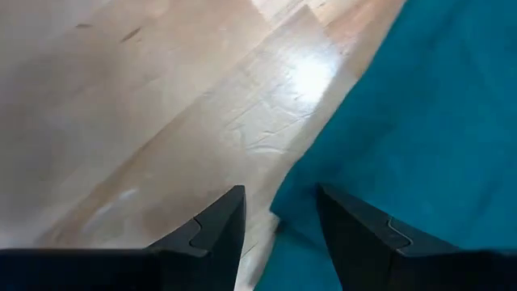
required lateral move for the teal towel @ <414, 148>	right
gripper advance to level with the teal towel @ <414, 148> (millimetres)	28
